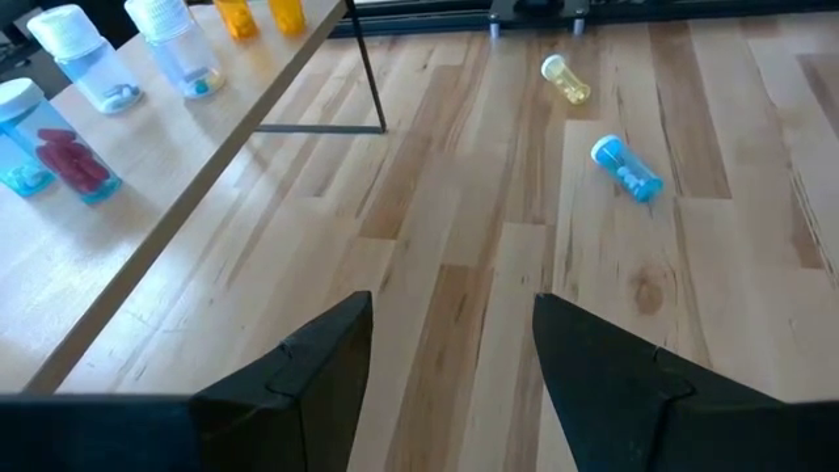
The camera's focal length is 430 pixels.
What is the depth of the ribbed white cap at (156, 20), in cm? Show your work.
Actual span ≈ 3.6 cm
Edges: (133, 20), (193, 20)
Span in pixels = 193 − 133 = 60 px
Distance = focal length × actual span ÷ span in pixels = 430 × 3.6 ÷ 60 = 25.8 cm
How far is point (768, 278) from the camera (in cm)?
29.2
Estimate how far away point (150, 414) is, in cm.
3.4
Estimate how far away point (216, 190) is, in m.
0.464
